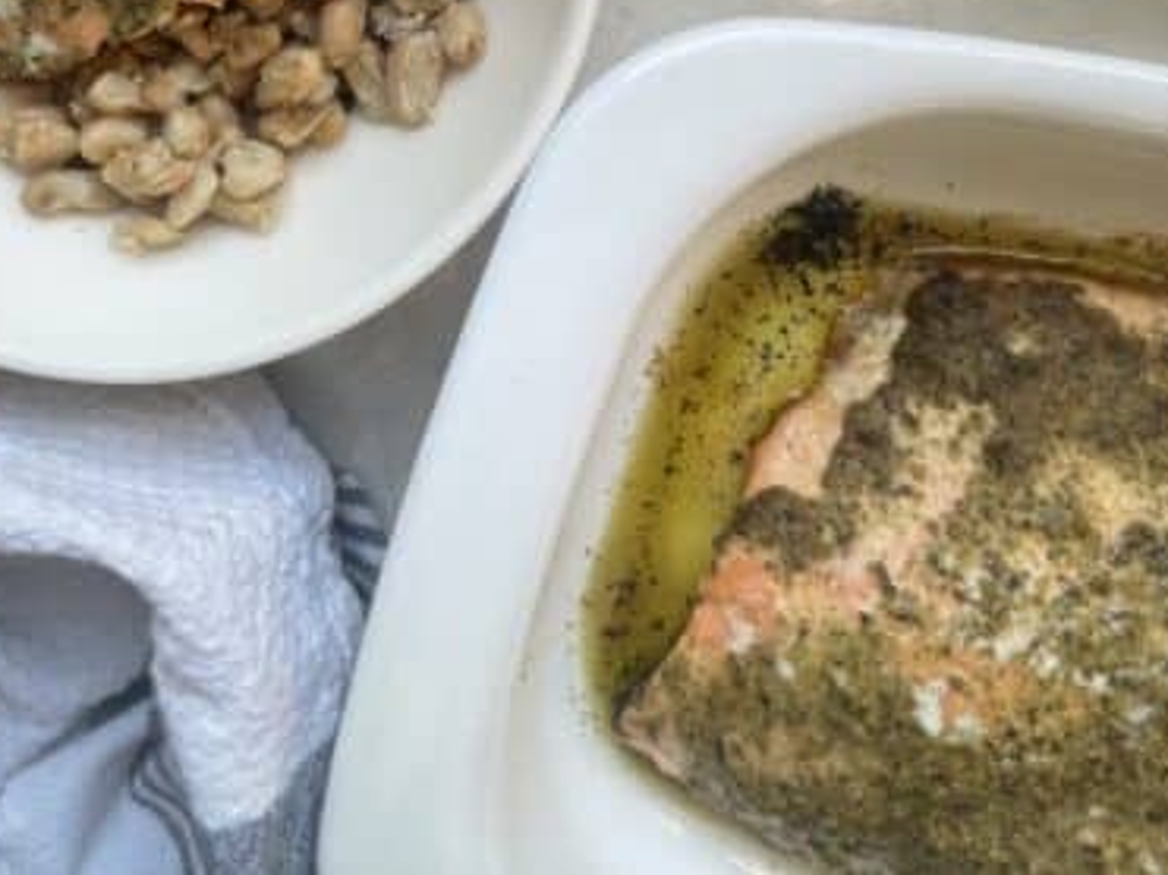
The z-distance from the camera to point (x=376, y=363) is 67.4 cm.
The z-distance from the camera to the cooked butter bean near (x=67, y=193) is 63.2 cm.
The z-distance from the camera to point (x=155, y=45) is 63.0 cm.
The z-distance from the camera to point (x=278, y=80) is 62.7 cm.
